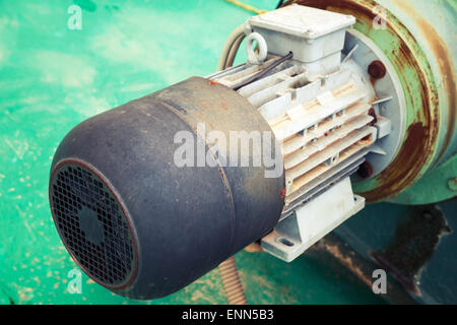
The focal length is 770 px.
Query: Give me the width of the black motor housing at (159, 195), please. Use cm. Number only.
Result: 26.4
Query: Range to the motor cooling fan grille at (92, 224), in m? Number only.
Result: 0.887
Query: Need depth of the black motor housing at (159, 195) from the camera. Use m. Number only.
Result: 0.827
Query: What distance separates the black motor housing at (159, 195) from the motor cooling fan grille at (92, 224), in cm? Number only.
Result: 10.8
